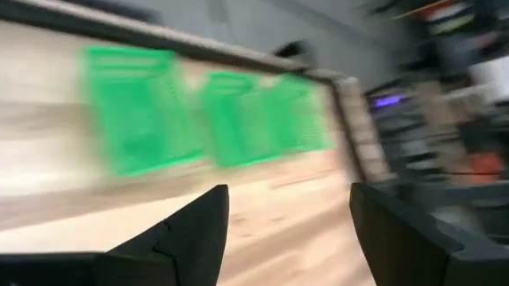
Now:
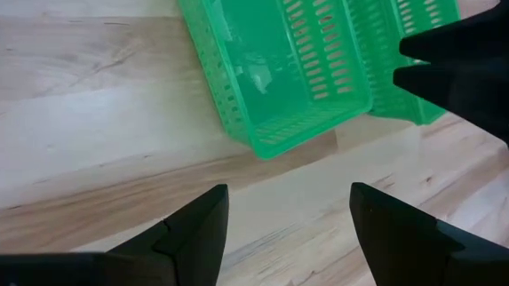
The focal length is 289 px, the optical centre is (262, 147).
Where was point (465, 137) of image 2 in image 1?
[308, 192]
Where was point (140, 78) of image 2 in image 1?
[53, 136]
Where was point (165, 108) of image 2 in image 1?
[68, 154]
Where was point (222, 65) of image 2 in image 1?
[102, 126]
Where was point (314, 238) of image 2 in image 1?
hidden
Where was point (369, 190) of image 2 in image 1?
on the gripper
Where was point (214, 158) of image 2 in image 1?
[99, 187]
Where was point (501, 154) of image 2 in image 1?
[344, 207]
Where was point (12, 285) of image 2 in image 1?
on the gripper
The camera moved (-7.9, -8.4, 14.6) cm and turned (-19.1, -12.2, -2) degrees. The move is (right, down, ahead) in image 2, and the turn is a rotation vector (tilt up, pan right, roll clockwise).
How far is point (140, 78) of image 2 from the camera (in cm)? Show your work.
In image 1: (53, 136)
Lens distortion: small
Corrected for the turn = (53, 136) rotated by (19.1, 12.2, 2) degrees = (127, 36)
Shift in y = 36 - 78 = -42 px
Pixels from centre = 36 - 147 = -111 px
Depth = (focal length * move down - pixels from centre * move ahead) / shift = (289 * (-8.4) - (-111) * 14.6) / (-42) = (-2427.6 - (-1620.6)) / (-42) = -807 / (-42) = 19.2 cm
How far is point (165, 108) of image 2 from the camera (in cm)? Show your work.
In image 1: (68, 154)
Lens distortion: small
Corrected for the turn = (68, 154) rotated by (19.1, 12.2, 2) degrees = (142, 54)
Shift in y = 54 - 108 = -54 px
Pixels from centre = 54 - 147 = -93 px
Depth = (focal length * move down - pixels from centre * move ahead) / shift = (289 * (-8.4) - (-93) * 14.6) / (-54) = (-2427.6 - (-1357.8)) / (-54) = -1069.8 / (-54) = 19.8 cm
